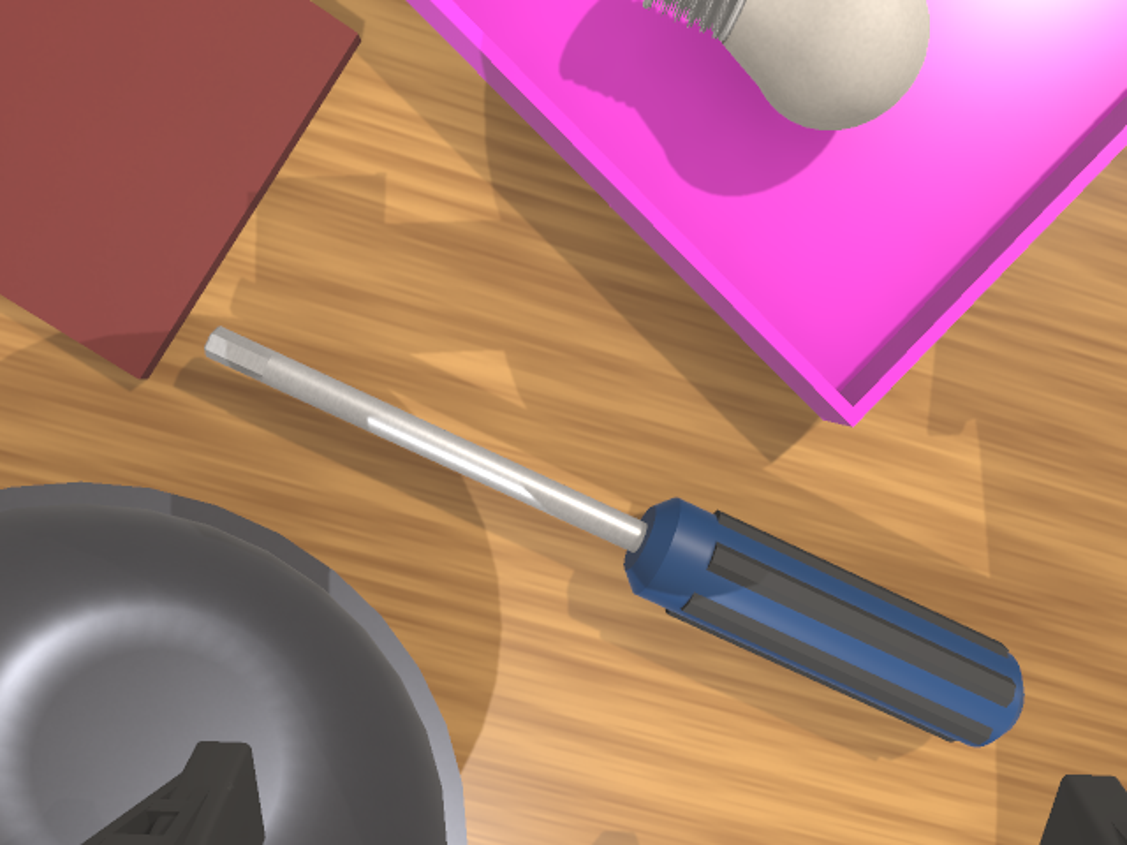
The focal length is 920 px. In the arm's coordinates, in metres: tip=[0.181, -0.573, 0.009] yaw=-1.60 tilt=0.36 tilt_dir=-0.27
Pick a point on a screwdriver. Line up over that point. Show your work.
Screwdriver: at (722, 576)
Spot straight below the gripper: (596, 645)
Gap right in the image ≈ 0.018 m
Gap up in the image ≈ 0.019 m
Image right, in the arm's axes = (cos(yaw), sin(yaw)) = (cos(-1.60), sin(-1.60)) = (-0.029, -1.000)
Image up, in the arm's axes = (-sin(yaw), cos(yaw)) = (1.000, -0.029)
Move = gap right × image right + gap up × image up = 0.018 × (-0.029, -1.000) + 0.019 × (1.000, -0.029) = (0.018, -0.019) m
Goal = tip + move = (0.181, -0.573) + (0.018, -0.019) = (0.199, -0.592) m
Length of the move = √(0.018² + (-0.019)²) = 0.026 m
Lined up to begin with (within 0.02 m)? 0.026 ≥ 0.02, so no
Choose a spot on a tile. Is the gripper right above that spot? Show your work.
Tile: at (145, 152)
Spot straight below the gripper: (596, 645)
Gap right in the image ≈ -0.077 m
Gap up in the image ≈ 0.083 m
Image right, in the arm's axes = (cos(yaw), sin(yaw)) = (cos(-1.60), sin(-1.60)) = (-0.029, -1.000)
Image up, in the arm's axes = (-sin(yaw), cos(yaw)) = (1.000, -0.029)
Move = gap right × image right + gap up × image up = -0.077 × (-0.029, -1.000) + 0.083 × (1.000, -0.029) = (0.085, 0.075) m
Goal = tip + move = (0.181, -0.573) + (0.085, 0.075) = (0.266, -0.498) m
Length of the move = √(0.085² + 0.075²) = 0.113 m
Lined up (within 0.02 m)? 0.113 ≥ 0.02, so no
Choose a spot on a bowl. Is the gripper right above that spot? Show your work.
Bowl: at (196, 661)
Spot straight below the gripper: (596, 645)
Gap right in the image ≈ -0.069 m
Gap up in the image ≈ -0.002 m
Image right, in the arm's axes = (cos(yaw), sin(yaw)) = (cos(-1.60), sin(-1.60)) = (-0.029, -1.000)
Image up, in the arm's axes = (-sin(yaw), cos(yaw)) = (1.000, -0.029)
Move = gap right × image right + gap up × image up = -0.069 × (-0.029, -1.000) + (-0.002) × (1.000, -0.029) = (0.000, 0.069) m
Goal = tip + move = (0.181, -0.573) + (0.000, 0.069) = (0.181, -0.504) m
Length of the move = √(0.000² + 0.069²) = 0.069 m
Lined up (within 0.02 m)? 0.069 ≥ 0.02, so no
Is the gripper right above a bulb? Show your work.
Bulb: at (821, 51)
Spot straight below the gripper: (596, 645)
Gap right in the image ≈ 0.026 m
Gap up in the image ≈ 0.098 m
Image right, in the arm's axes = (cos(yaw), sin(yaw)) = (cos(-1.60), sin(-1.60)) = (-0.029, -1.000)
Image up, in the arm's axes = (-sin(yaw), cos(yaw)) = (1.000, -0.029)
Move = gap right × image right + gap up × image up = 0.026 × (-0.029, -1.000) + 0.098 × (1.000, -0.029) = (0.097, -0.029) m
Goal = tip + move = (0.181, -0.573) + (0.097, -0.029) = (0.278, -0.602) m
Length of the move = √(0.097² + (-0.029)²) = 0.101 m
Lined up (within 0.02 m)? 0.101 ≥ 0.02, so no
